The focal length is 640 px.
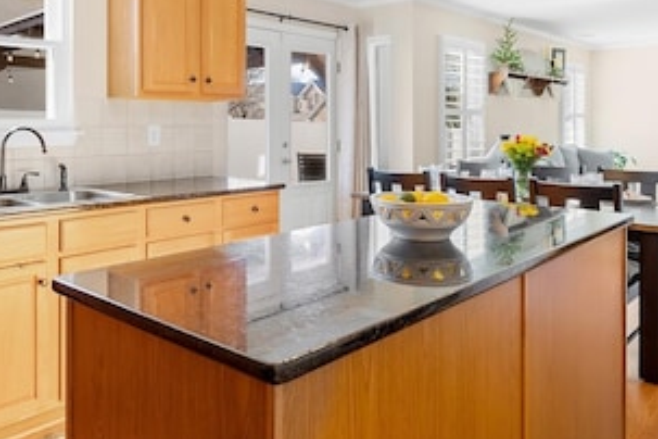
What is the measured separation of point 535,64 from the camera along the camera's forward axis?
7.64m

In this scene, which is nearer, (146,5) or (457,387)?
(457,387)

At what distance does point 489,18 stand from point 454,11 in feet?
2.51

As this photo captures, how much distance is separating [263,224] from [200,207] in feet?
1.51

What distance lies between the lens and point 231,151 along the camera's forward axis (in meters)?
4.87

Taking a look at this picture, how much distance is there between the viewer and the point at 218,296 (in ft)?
4.09

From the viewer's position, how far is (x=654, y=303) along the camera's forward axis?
3299 mm

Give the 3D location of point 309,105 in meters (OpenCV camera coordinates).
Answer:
(-0.18, -0.99, 5.40)

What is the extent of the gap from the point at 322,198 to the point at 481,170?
4.42 ft

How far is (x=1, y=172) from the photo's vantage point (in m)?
2.78

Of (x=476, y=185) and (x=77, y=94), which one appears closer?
(x=77, y=94)

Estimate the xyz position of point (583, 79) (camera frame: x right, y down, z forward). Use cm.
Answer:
(371, -212, 965)

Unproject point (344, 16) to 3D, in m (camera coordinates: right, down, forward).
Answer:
(0.13, -1.87, 5.68)

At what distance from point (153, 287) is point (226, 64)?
8.16 feet

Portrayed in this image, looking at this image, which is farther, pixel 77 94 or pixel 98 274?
pixel 77 94

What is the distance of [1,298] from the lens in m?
2.38

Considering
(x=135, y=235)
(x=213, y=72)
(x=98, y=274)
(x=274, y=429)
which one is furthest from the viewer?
(x=213, y=72)

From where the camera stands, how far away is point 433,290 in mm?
1310

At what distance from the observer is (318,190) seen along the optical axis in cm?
558

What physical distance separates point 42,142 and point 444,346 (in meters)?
2.31

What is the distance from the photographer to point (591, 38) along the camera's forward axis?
8.85 metres

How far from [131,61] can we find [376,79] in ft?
10.6

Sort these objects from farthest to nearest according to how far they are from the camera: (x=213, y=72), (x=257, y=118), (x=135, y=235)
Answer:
(x=257, y=118) → (x=213, y=72) → (x=135, y=235)
